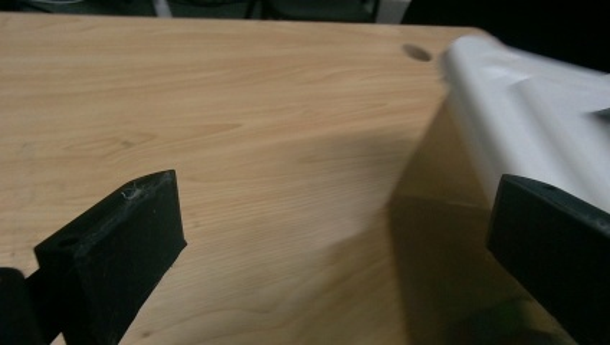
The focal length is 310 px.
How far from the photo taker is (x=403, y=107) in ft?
1.211

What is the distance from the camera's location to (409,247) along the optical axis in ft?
0.796

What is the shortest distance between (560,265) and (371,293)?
0.156 m

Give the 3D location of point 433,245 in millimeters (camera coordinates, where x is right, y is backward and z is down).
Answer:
(103, -250, 58)

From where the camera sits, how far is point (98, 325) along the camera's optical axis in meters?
0.059

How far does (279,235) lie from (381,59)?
31.5 cm

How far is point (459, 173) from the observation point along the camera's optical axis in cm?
31.5

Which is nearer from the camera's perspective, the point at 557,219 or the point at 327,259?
the point at 557,219

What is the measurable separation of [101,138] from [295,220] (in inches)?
6.42

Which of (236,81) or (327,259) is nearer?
(327,259)

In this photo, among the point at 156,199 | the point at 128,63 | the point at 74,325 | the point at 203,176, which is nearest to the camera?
the point at 74,325

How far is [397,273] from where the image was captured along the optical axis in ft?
0.741

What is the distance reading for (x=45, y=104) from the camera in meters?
0.249

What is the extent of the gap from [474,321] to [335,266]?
4.08 inches

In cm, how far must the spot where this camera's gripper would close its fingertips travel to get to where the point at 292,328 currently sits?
11.4

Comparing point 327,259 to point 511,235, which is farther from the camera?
point 327,259

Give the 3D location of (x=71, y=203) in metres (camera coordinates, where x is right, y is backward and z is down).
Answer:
(-0.153, -0.202, 0.020)

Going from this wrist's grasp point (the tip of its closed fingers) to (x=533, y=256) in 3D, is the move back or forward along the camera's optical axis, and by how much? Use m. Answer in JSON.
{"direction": "back", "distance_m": 0.039}

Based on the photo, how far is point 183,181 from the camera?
23.3 cm

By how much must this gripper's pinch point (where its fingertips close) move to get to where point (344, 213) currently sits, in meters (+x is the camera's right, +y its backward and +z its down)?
(0.022, -0.135, 0.025)

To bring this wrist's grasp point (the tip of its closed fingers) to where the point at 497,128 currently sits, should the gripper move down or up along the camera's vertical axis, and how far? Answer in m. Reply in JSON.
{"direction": "up", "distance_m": 0.026}

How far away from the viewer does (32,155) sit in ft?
0.712

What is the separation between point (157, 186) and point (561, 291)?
0.097 meters

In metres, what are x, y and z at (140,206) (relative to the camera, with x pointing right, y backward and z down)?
(-0.038, -0.071, 0.008)

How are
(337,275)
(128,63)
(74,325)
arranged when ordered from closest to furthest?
(74,325), (337,275), (128,63)

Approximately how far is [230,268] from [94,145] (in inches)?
5.60

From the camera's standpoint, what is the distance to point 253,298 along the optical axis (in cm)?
19.2
